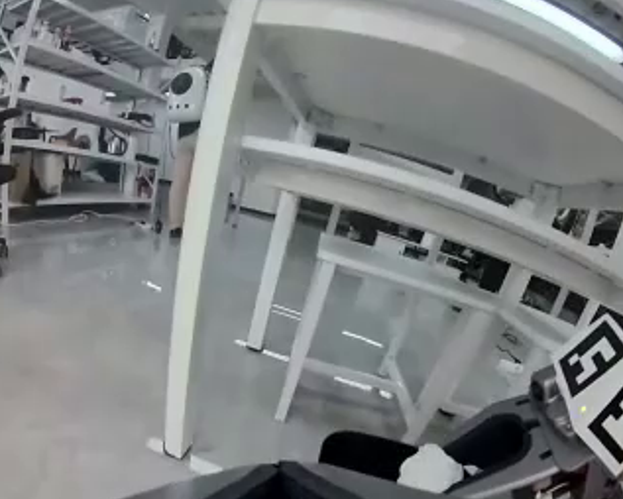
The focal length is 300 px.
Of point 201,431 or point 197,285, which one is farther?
point 201,431

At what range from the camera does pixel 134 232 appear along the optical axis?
7.433 ft

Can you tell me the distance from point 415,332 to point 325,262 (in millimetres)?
1257

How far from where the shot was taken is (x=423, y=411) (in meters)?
0.614

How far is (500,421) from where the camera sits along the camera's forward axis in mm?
221

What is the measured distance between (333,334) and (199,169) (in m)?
1.043

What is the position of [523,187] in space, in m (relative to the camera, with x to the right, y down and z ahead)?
(0.592, -0.195, 0.774)

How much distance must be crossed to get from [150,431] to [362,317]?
1291mm

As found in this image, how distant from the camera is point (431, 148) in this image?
0.805 m

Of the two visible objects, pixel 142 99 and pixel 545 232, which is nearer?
pixel 545 232

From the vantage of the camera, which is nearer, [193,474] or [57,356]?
[193,474]

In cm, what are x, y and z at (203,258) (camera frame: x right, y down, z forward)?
(-14.0, 0.8, 37.4)

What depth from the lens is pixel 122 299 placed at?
3.424 ft

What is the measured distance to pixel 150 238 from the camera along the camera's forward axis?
2.184 m

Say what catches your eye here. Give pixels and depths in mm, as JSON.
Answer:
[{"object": "paper ball", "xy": [433, 468], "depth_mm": 204}]

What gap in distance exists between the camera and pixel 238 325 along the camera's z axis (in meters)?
1.097

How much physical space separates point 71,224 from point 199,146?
255.6cm

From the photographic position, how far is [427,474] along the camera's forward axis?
0.659 ft
